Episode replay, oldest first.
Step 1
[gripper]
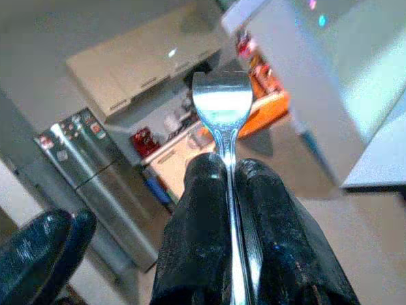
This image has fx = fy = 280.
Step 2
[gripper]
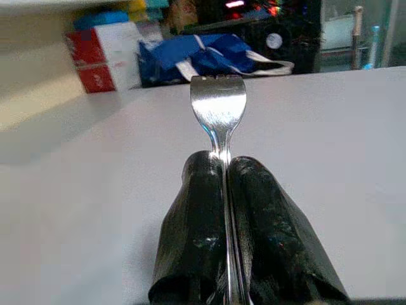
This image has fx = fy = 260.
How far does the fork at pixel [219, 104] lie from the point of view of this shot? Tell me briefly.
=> 12.2cm.
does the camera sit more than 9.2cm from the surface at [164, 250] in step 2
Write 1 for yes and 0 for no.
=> 0
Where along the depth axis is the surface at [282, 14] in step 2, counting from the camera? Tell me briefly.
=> 91.1cm.
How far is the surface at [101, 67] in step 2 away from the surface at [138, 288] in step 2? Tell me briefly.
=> That's roughly 78.8cm.
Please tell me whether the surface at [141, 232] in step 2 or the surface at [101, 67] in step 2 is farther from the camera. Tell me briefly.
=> The surface at [101, 67] in step 2 is further.
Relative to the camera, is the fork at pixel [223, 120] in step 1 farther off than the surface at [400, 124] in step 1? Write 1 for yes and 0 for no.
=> 0
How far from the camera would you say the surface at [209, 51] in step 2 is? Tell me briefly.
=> About 75.6cm.
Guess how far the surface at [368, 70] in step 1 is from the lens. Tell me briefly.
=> Close to 43.0cm.
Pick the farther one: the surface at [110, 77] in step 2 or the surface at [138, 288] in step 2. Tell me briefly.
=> The surface at [110, 77] in step 2 is the more distant one.
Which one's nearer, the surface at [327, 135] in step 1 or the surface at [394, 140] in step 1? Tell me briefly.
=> That's the surface at [394, 140] in step 1.
